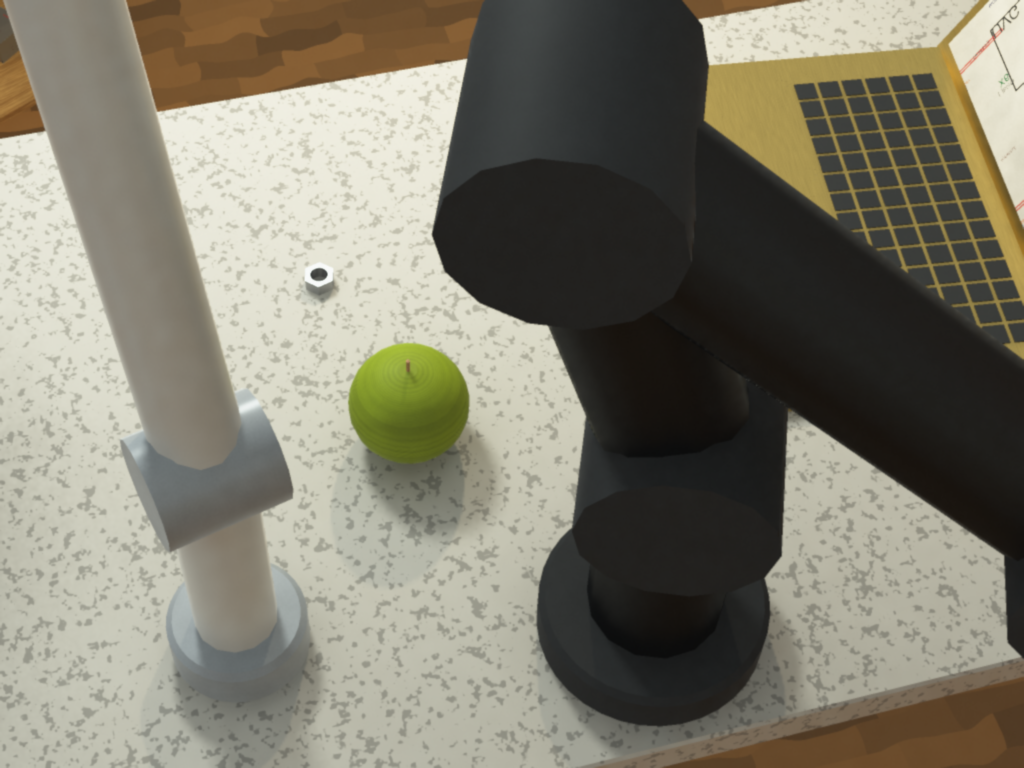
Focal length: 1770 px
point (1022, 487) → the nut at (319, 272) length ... 58.5 cm
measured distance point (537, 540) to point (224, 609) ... 22.7 cm
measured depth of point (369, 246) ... 128.1 cm
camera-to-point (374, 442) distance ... 113.5 cm
